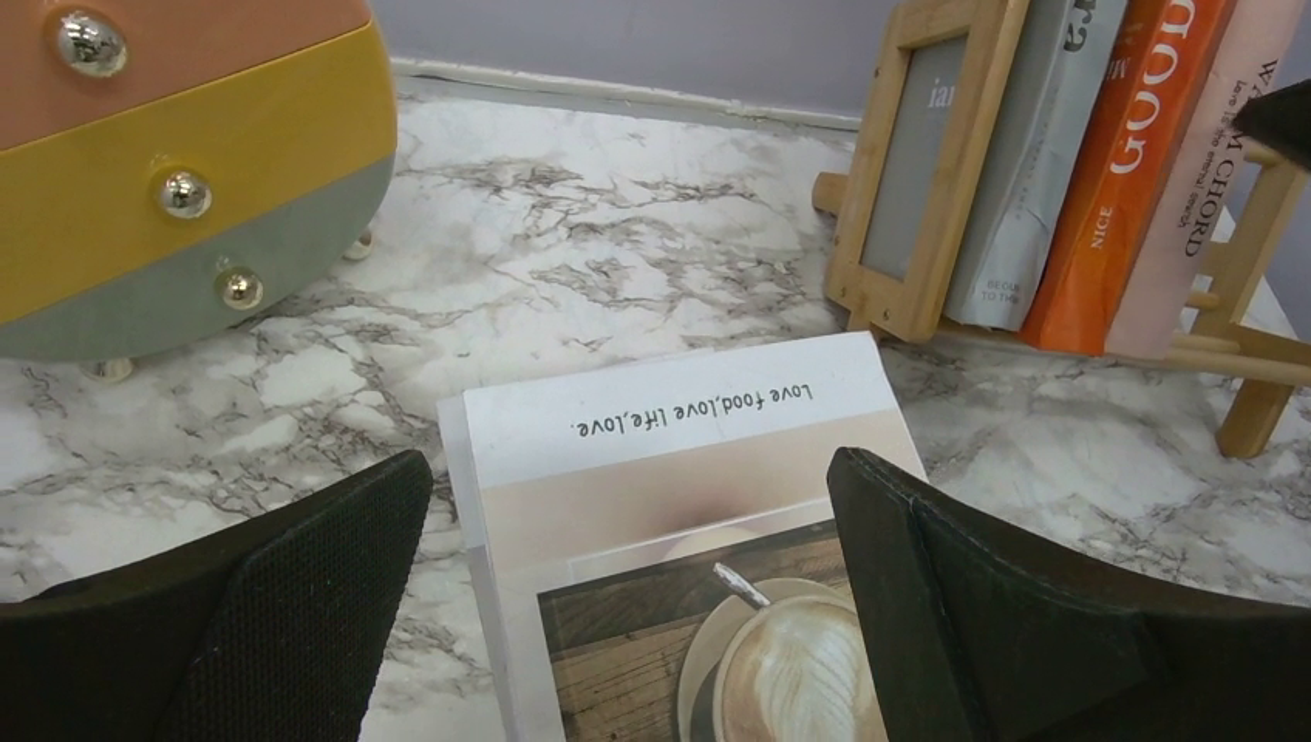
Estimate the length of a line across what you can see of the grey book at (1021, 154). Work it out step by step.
True size ≈ 4.2 cm
Edge pixels: (989, 144), (1072, 170)
Size in pixels = √((1072 − 989)² + (170 − 144)²) = 87 px
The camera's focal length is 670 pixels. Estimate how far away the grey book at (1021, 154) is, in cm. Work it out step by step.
Depth = focal length × true size ÷ size in pixels = 670 × 4.2 ÷ 87 = 32.3 cm
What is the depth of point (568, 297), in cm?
47.4
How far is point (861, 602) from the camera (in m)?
0.129
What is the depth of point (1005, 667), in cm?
7.6
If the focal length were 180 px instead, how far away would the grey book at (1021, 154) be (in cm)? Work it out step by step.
Depth = focal length × true size ÷ size in pixels = 180 × 4.2 ÷ 87 = 8.7 cm
